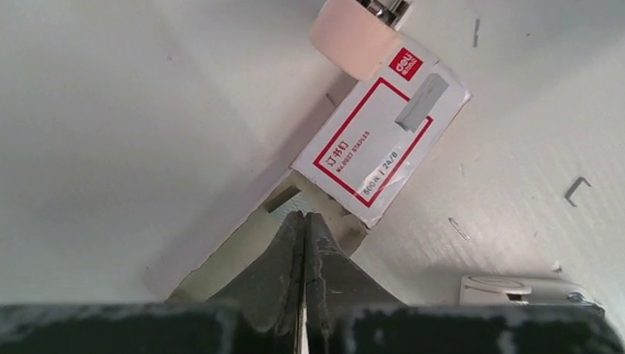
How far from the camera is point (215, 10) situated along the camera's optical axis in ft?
0.574

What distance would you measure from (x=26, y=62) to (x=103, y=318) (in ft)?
0.534

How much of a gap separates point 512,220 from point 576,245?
34 millimetres

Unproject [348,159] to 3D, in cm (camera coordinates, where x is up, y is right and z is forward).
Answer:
(0.6, 1.3, 16.9)

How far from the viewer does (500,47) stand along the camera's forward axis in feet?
0.651

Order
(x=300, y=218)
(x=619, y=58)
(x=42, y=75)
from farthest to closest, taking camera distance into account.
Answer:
(x=619, y=58) > (x=42, y=75) > (x=300, y=218)

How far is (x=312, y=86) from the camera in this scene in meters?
0.181

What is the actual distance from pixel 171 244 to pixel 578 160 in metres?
0.178

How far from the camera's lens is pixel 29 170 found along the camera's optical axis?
0.160 meters

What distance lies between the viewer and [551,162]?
20.2cm

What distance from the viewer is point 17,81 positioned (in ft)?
0.527

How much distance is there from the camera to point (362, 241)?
0.595 ft

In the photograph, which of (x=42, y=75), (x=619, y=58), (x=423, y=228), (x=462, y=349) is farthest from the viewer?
(x=619, y=58)

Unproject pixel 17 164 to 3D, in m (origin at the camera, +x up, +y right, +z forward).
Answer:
(0.004, -0.104, 0.160)

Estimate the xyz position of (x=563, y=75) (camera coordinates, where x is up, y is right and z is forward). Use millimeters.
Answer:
(46, 113, 204)

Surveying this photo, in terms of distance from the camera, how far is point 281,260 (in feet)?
0.331

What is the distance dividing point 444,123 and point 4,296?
17.0 centimetres

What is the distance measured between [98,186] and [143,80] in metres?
0.042

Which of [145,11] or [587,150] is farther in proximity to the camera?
[587,150]

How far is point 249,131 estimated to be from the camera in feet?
0.578

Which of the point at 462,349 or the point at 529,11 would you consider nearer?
the point at 462,349

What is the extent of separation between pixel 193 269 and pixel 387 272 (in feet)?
0.249

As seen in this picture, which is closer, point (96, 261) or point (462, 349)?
point (462, 349)
